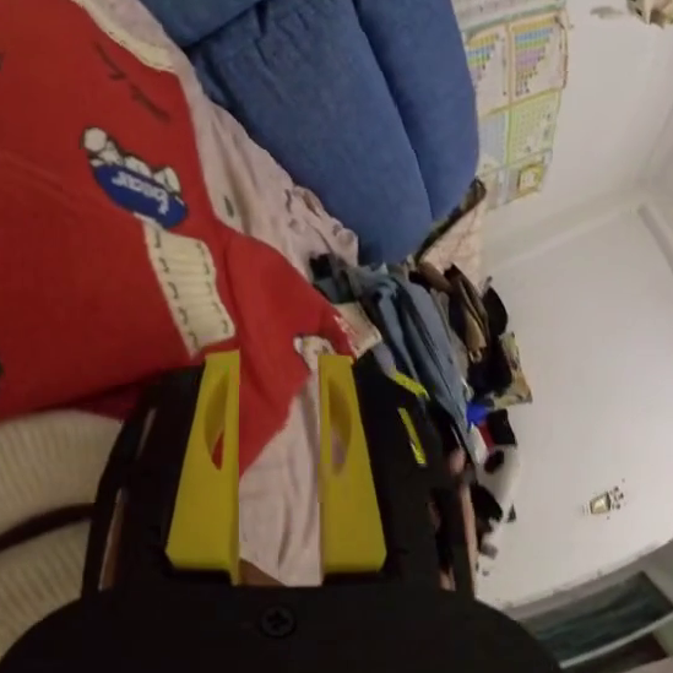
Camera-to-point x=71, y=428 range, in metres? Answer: 0.14
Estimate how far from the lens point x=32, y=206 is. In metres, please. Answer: 0.15
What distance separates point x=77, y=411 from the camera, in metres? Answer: 0.15
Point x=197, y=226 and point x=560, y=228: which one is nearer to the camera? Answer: point x=197, y=226
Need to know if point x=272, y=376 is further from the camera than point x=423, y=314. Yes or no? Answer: No.
